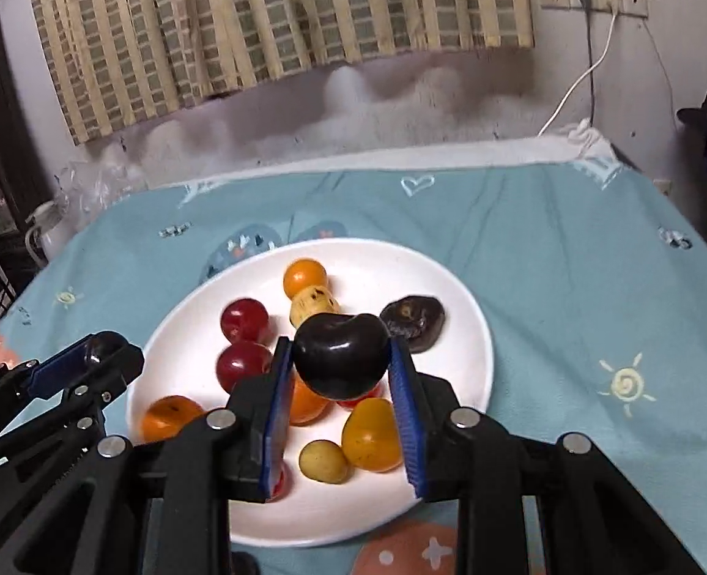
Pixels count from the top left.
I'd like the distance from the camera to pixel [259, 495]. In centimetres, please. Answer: 6.6 cm
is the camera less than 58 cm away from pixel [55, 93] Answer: no
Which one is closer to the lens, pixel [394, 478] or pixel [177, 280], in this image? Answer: pixel [394, 478]
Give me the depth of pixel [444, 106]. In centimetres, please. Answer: 88.7 cm
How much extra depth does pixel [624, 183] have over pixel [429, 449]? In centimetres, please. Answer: 25.2 cm
